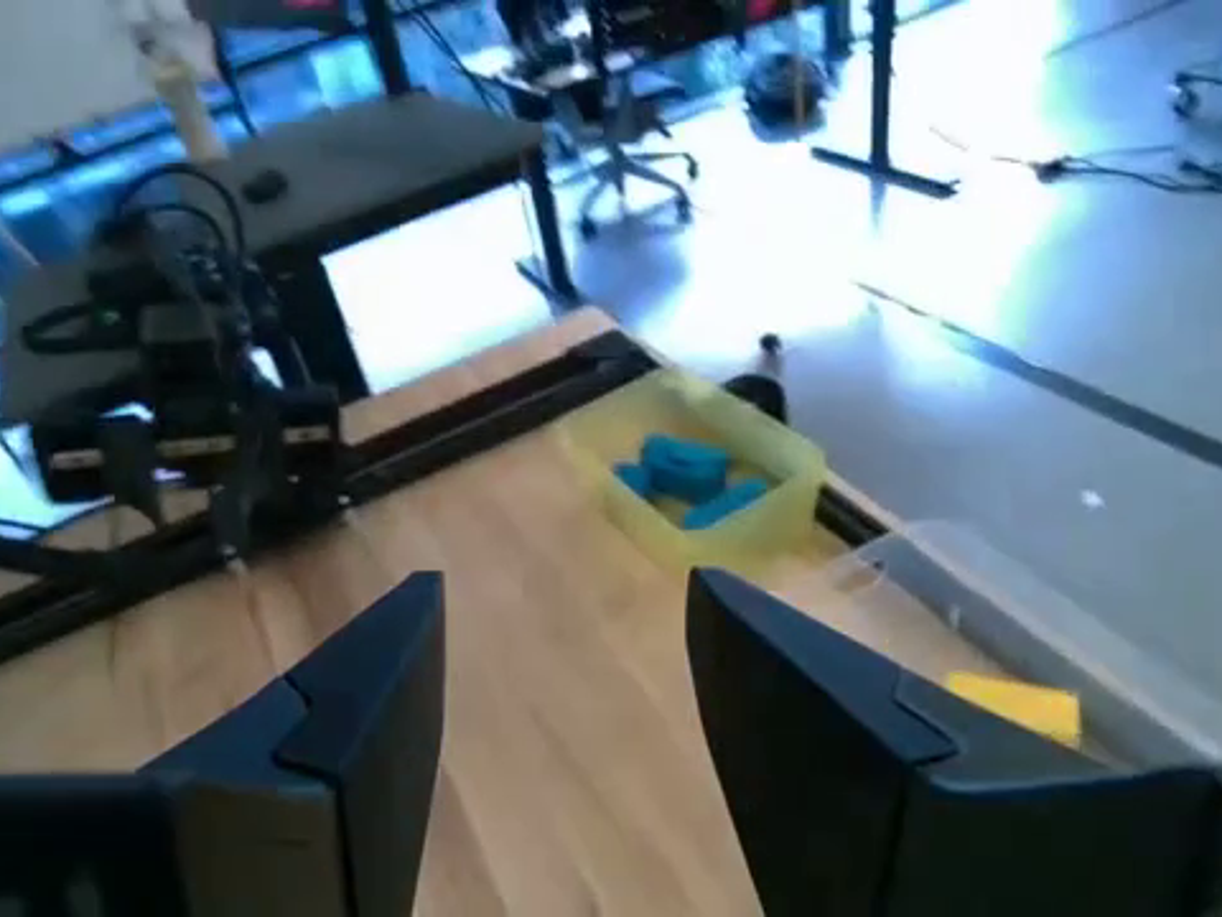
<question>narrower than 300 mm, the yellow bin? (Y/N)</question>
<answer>Y</answer>
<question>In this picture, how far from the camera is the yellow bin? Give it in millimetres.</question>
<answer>749 mm</answer>
